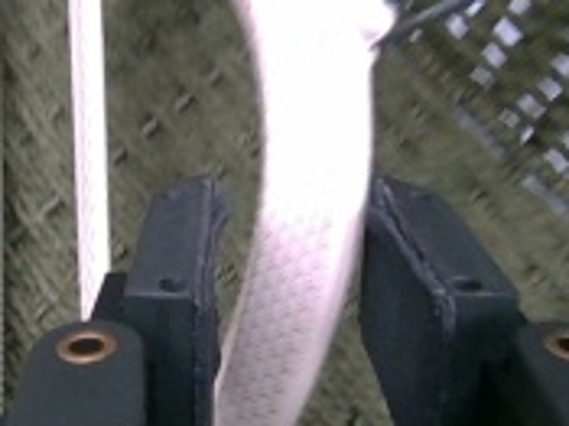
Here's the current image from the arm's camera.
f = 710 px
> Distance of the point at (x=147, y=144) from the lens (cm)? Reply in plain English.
Seen from the camera, the point at (x=147, y=144) lies at a depth of 20.6 centimetres.
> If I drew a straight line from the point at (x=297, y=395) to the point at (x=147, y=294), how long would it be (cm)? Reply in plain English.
distance from the point at (x=297, y=395) to the point at (x=147, y=294) is roughly 3.2 centimetres
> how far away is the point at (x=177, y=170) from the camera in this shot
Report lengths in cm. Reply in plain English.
The point at (x=177, y=170) has a depth from the camera of 20.3 centimetres.
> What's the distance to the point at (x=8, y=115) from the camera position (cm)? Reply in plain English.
Looking through the camera, the point at (x=8, y=115) is about 20.7 centimetres away.
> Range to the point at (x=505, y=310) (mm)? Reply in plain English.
Relative to the camera, the point at (x=505, y=310) sits at a depth of 78 millimetres.
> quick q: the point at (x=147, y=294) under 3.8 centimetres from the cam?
no
